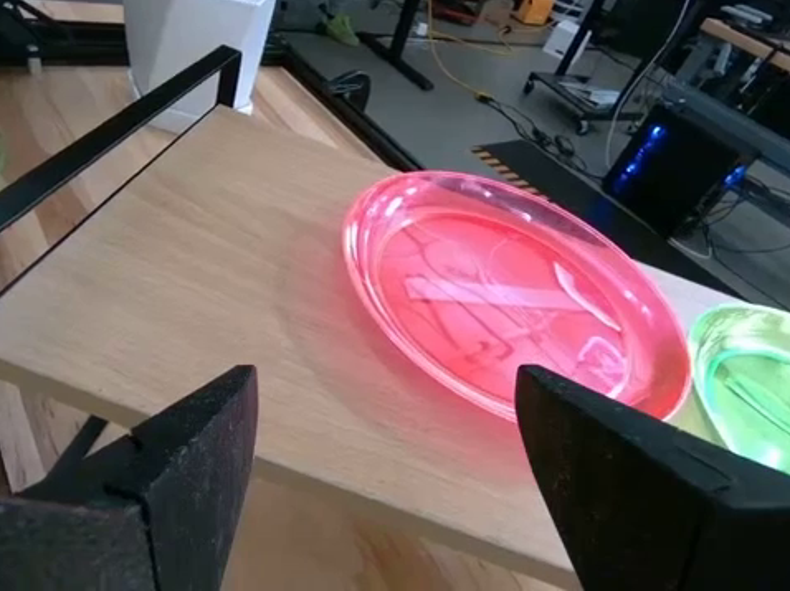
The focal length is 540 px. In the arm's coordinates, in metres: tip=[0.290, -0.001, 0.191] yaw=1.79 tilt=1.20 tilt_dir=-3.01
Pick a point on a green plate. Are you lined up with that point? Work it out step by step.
Green plate: at (775, 365)
Going straight down, the gripper lands at: (333, 520)
Error right in the image ~ 0.209 m
Error up in the image ~ 0.095 m
Image right, in the arm's axes = (cos(yaw), sin(yaw)) = (cos(1.79), sin(1.79)) = (-0.217, 0.976)
Image up, in the arm's axes = (-sin(yaw), cos(yaw)) = (-0.976, -0.217)
Move = error right * image right + error up * image up = 0.209 * (-0.217, 0.976) + 0.095 * (-0.976, -0.217) = (-0.138, 0.183) m
Target = tip + move = (0.290, -0.001) + (-0.138, 0.183) = (0.152, 0.182) m
Length of the move = sqrt((-0.138)**2 + 0.183**2) = 0.229 m
Lined up (within 0.02 m)? 0.229 >= 0.02, so no
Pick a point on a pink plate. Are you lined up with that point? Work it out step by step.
Pink plate: at (496, 288)
Going straight down, the gripper lands at: (333, 520)
Error right in the image ~ 0.071 m
Error up in the image ~ 0.112 m
Image right, in the arm's axes = (cos(yaw), sin(yaw)) = (cos(1.79), sin(1.79)) = (-0.217, 0.976)
Image up, in the arm's axes = (-sin(yaw), cos(yaw)) = (-0.976, -0.217)
Move = error right * image right + error up * image up = 0.071 * (-0.217, 0.976) + 0.112 * (-0.976, -0.217) = (-0.125, 0.045) m
Target = tip + move = (0.290, -0.001) + (-0.125, 0.045) = (0.165, 0.044) m
Length of the move = sqrt((-0.125)**2 + 0.045**2) = 0.133 m
Lined up (within 0.02 m)? 0.133 >= 0.02, so no
